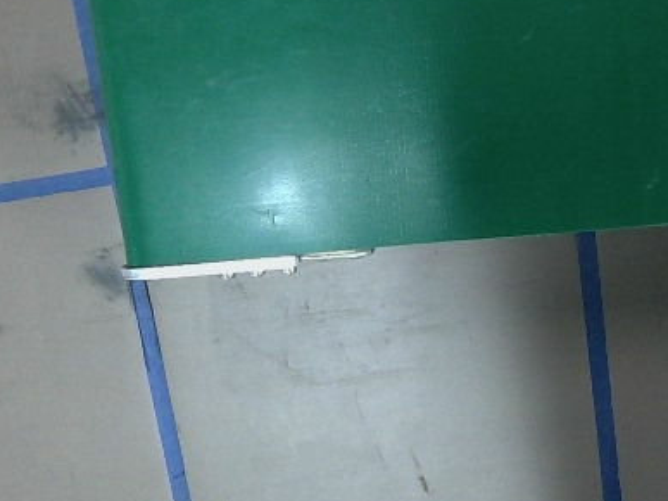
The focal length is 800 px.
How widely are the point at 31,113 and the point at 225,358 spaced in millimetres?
167

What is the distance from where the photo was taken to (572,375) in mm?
423

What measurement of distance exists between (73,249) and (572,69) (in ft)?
0.922

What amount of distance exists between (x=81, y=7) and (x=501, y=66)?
226 mm

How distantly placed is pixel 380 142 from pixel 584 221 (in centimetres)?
9.5

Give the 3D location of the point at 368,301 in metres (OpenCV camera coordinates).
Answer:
(0.019, 0.027, 0.432)

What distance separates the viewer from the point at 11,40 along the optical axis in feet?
1.423

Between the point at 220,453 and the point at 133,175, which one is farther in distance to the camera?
the point at 220,453

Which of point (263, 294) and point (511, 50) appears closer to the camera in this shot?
point (511, 50)

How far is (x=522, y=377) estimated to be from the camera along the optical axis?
0.428m

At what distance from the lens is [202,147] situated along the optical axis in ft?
1.177

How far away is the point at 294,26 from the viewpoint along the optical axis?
1.129ft

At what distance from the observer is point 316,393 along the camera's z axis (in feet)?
1.463

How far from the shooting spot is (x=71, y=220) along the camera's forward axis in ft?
1.468

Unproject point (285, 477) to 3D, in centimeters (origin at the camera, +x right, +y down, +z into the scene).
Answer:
(-2.7, 12.8, 45.8)

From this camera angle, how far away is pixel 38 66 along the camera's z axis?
43.4 centimetres

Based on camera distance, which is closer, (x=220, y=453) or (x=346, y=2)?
(x=346, y=2)
